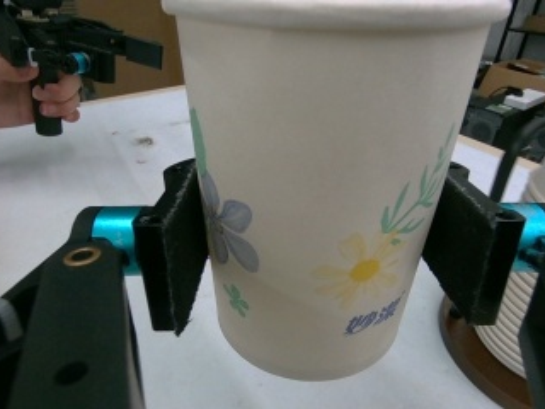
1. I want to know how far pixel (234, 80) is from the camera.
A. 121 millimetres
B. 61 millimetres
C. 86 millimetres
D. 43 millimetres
B. 61 millimetres
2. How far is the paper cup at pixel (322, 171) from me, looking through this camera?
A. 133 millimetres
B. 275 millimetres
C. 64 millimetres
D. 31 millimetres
C. 64 millimetres
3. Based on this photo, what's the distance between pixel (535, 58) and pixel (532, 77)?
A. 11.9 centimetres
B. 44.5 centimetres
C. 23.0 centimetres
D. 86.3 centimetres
D. 86.3 centimetres
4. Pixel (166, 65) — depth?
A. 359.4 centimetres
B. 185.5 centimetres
B. 185.5 centimetres
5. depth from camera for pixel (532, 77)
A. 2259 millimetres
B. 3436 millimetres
A. 2259 millimetres
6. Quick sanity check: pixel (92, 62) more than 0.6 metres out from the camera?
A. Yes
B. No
B. No
